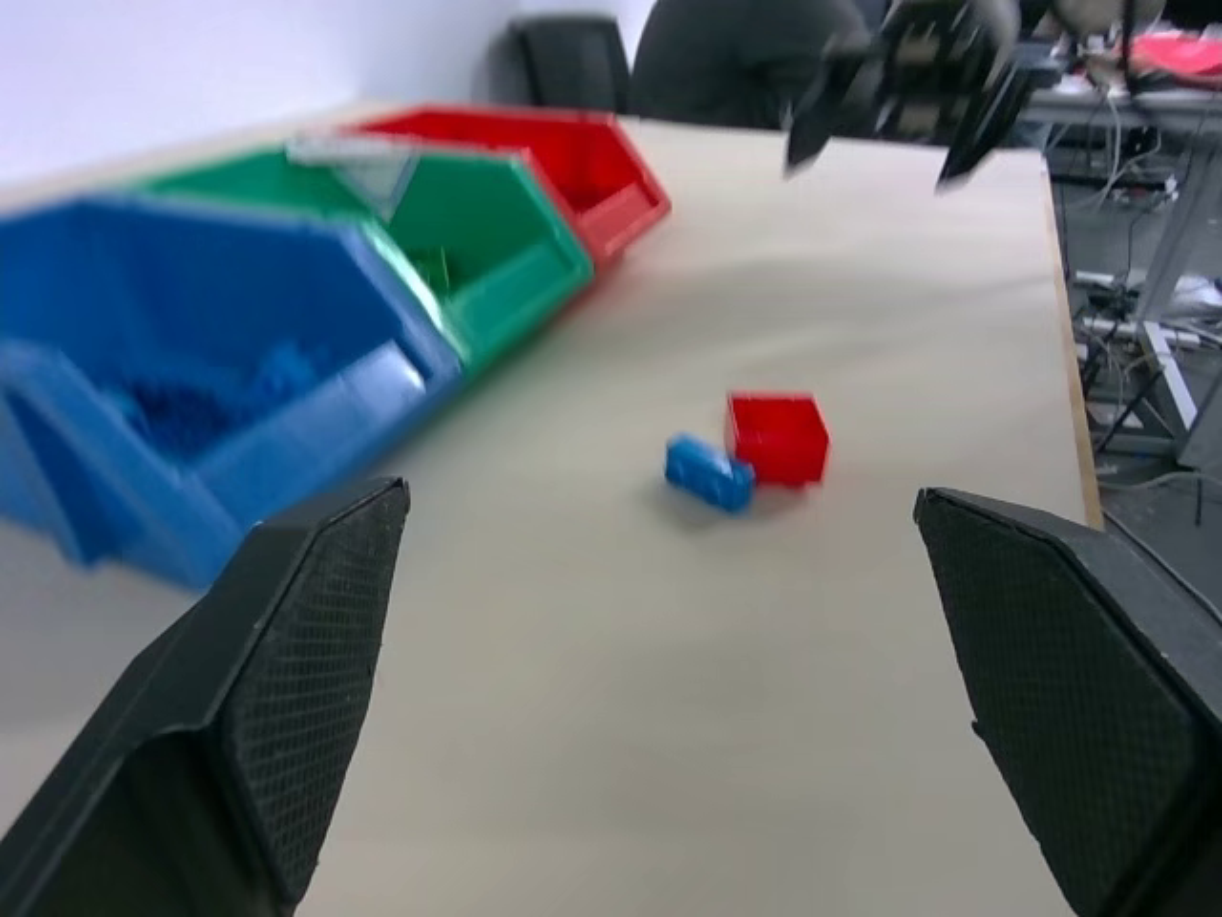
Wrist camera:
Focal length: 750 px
- the small blue plastic brick maximum length (mm): 31
- width across the small blue plastic brick (mm): 17
- the block @ 774,428 to the small blue plastic brick @ 701,469 dist (mm): 35
- gripper opening for the block @ 774,428 (mm): 34
